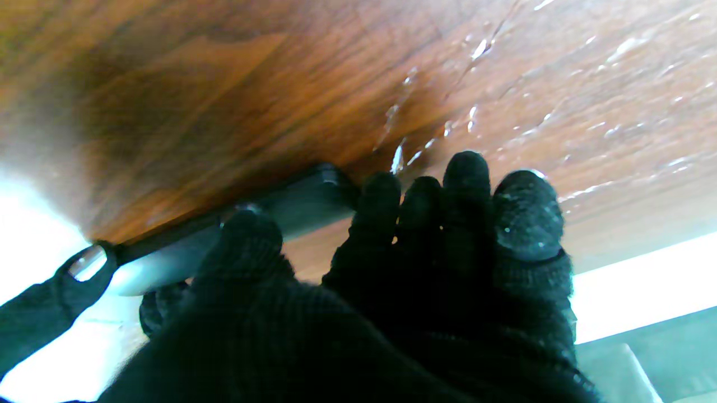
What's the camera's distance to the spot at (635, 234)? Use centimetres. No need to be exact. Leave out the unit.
32
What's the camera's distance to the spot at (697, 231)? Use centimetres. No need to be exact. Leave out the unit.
34
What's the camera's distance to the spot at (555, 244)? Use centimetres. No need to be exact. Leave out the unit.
7
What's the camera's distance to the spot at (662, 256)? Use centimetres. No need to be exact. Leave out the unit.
39
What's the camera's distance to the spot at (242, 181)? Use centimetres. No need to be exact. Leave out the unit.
13
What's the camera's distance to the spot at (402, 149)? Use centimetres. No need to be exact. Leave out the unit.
14
